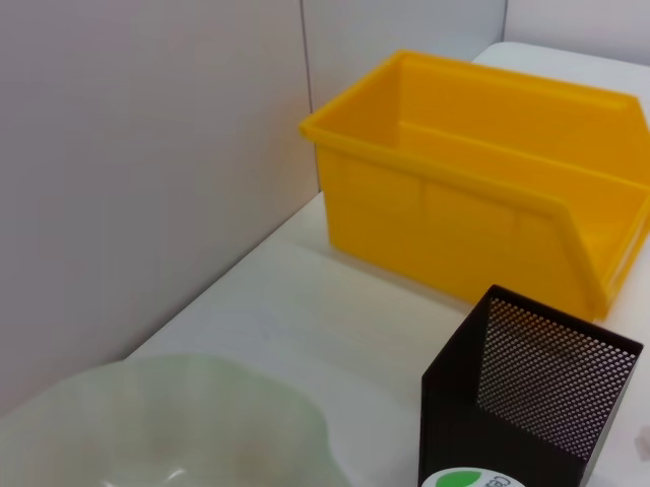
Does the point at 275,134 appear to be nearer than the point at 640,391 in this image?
No

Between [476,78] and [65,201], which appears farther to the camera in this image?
[476,78]

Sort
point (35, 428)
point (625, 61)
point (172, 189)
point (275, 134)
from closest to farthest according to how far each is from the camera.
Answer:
point (35, 428) < point (172, 189) < point (275, 134) < point (625, 61)

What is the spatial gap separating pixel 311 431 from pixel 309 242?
0.213 meters

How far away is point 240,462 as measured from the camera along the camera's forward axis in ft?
1.152

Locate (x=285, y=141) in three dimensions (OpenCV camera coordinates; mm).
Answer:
(-26, -85, 501)

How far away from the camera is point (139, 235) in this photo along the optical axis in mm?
407

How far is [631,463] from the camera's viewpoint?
1.144ft

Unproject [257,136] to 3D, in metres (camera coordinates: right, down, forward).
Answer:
(-0.046, -0.083, 0.468)

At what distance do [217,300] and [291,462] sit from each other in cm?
16.8

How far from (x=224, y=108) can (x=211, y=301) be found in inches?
5.74

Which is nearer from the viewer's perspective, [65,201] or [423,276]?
[65,201]

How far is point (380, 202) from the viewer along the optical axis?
433mm

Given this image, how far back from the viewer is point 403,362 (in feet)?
1.361

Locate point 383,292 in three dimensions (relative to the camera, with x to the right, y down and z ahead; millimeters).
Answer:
(49, 35, 466)

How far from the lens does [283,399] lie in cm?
34.1

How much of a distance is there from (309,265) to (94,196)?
185 millimetres

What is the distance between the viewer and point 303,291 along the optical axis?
0.475m

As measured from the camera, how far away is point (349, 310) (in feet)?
1.492

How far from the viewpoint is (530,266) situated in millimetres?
385

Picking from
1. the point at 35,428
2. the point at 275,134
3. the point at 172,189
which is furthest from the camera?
the point at 275,134

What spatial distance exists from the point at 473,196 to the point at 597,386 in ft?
0.425

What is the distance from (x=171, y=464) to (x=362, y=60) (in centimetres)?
37.0
